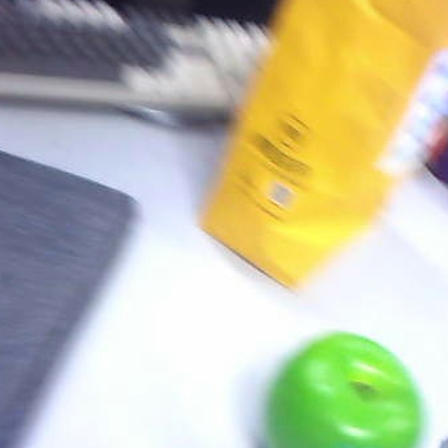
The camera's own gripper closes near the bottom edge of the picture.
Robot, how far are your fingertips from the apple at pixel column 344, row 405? 19.0 cm
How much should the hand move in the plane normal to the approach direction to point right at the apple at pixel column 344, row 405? 4.3 cm right and 13.1 cm down
